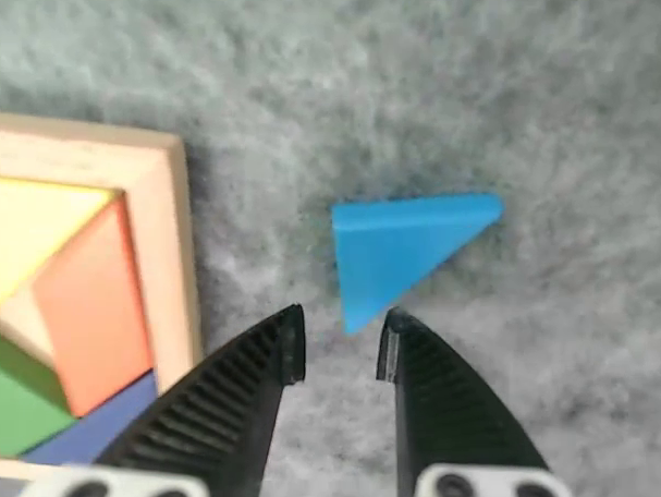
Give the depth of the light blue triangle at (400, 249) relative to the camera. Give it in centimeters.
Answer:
In this image, the depth of the light blue triangle at (400, 249) is roughly 10.4 centimeters.
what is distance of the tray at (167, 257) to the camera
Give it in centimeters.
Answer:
Looking through the camera, the tray at (167, 257) is about 11.0 centimeters away.
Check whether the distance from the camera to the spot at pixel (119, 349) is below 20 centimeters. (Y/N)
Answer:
Y.
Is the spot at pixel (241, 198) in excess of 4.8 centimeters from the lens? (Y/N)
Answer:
Y.
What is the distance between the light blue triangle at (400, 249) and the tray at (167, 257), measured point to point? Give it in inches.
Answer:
Straight-line distance, the light blue triangle at (400, 249) to the tray at (167, 257): 2.0 inches.
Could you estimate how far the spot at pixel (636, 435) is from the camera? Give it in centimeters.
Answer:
Measured from the camera, the spot at pixel (636, 435) is 14.7 centimeters away.
